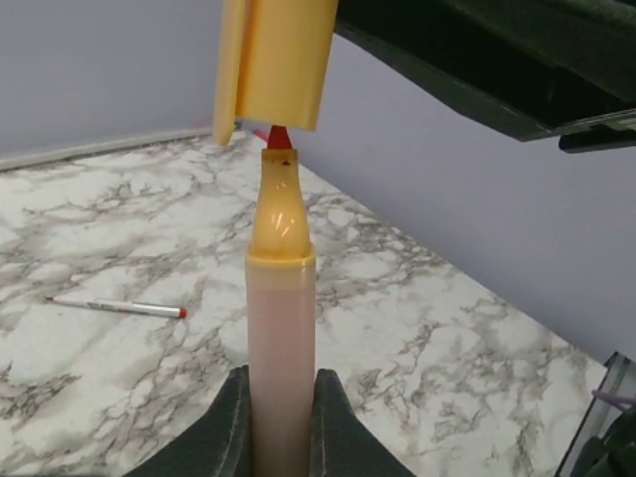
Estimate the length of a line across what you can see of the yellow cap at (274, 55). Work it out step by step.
True size: about 1.9 cm
Opposite edges: (220, 51), (327, 60)
Size in the image = sqrt((327 - 220)^2 + (60 - 51)^2) = 107 px
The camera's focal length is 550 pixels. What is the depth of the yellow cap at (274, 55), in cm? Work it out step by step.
Distance from the camera = focal length * true size / size in the image = 550 * 1.9 / 107 = 9.8 cm
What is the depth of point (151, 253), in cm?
64.2
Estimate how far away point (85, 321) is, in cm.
53.4
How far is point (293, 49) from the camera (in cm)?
9.3
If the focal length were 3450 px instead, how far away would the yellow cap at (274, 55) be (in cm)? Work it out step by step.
Distance from the camera = focal length * true size / size in the image = 3450 * 1.9 / 107 = 61.3 cm
